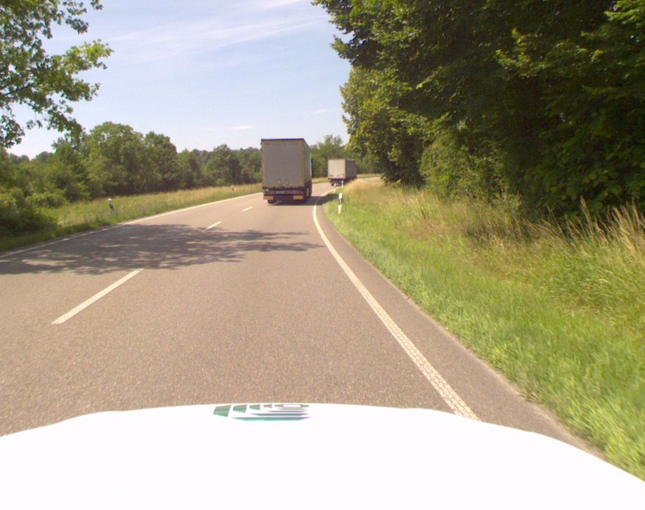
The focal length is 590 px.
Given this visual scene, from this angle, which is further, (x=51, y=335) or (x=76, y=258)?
(x=76, y=258)

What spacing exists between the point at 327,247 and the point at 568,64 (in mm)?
6527

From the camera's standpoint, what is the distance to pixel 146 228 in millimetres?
19333

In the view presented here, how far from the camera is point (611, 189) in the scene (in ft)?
34.6

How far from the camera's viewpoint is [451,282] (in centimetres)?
854

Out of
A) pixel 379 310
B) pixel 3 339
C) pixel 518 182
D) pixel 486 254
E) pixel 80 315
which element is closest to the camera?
pixel 3 339

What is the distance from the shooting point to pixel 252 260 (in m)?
11.3

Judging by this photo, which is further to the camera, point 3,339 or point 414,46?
point 414,46

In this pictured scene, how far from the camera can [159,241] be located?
14.9 metres

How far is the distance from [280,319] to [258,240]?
8.64m

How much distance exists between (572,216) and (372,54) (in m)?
5.46

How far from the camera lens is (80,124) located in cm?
1870

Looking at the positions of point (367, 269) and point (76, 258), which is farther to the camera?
point (76, 258)

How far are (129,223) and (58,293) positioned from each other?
14.7 m

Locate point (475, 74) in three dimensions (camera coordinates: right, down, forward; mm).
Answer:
(2651, -3176, 10547)

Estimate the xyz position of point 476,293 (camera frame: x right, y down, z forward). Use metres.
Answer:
(1.79, 0.42, 7.50)

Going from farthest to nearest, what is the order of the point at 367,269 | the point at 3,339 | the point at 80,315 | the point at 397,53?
the point at 397,53
the point at 367,269
the point at 80,315
the point at 3,339

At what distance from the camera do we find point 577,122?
40.3 feet

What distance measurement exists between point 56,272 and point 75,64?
10.5 meters

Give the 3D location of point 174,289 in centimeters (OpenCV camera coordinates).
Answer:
(-214, 47, 827)

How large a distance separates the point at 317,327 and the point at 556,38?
21.1ft

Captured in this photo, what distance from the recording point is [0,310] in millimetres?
6956

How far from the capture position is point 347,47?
13.0 meters
